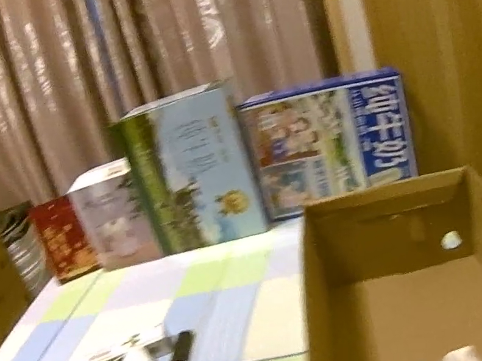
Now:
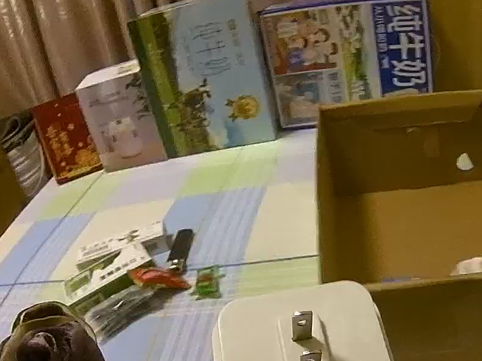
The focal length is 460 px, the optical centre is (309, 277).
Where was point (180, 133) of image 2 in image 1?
[173, 231]
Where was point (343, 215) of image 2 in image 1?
[336, 307]
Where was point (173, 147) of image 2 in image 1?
[168, 245]
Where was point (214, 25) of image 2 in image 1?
[196, 123]
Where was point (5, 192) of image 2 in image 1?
[8, 287]
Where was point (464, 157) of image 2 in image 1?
[449, 235]
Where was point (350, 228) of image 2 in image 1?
[344, 320]
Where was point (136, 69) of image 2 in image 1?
[126, 170]
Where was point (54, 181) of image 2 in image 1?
[55, 281]
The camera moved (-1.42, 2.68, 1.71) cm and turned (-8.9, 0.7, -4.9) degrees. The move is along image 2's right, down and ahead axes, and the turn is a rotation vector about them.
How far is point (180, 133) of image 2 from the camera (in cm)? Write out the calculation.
Match in image 1: (173, 231)
Lens distortion: too large to triangulate
Depth by eye: about 76.0 cm
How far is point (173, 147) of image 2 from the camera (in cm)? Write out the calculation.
Match in image 1: (168, 245)
Lens distortion: too large to triangulate
Depth by eye: about 77.7 cm
